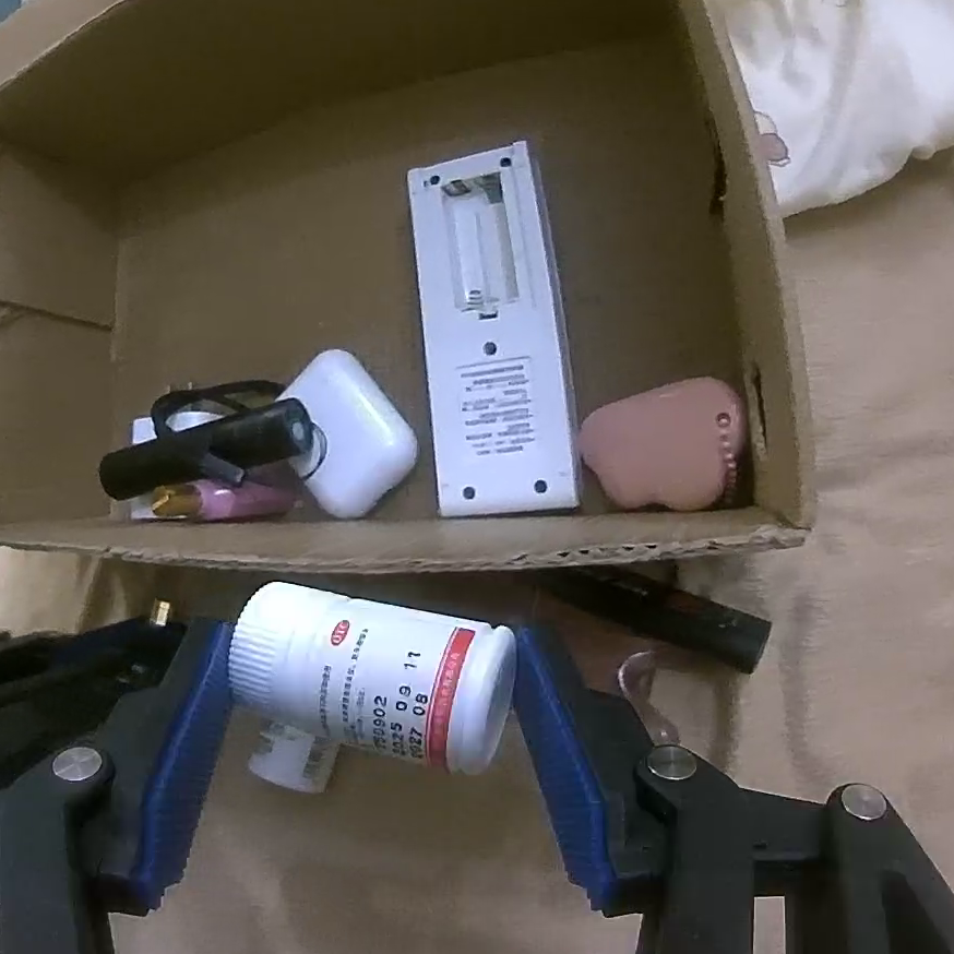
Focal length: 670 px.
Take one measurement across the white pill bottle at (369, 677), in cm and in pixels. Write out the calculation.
True size ≈ 2.5 cm
Edges: (356, 746), (385, 604)
Size in the image = √((385 − 356)² + (746 − 604)²) = 145 px
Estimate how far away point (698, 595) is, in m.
0.17
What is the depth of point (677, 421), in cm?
17.4
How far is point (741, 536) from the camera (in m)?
0.10
